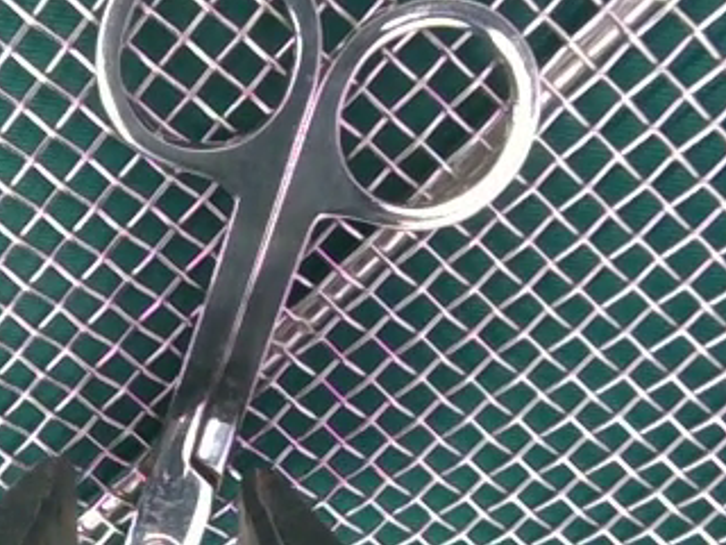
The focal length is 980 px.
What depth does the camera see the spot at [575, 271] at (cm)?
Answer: 13.9 cm
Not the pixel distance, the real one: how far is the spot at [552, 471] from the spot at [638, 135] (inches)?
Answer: 2.0 in
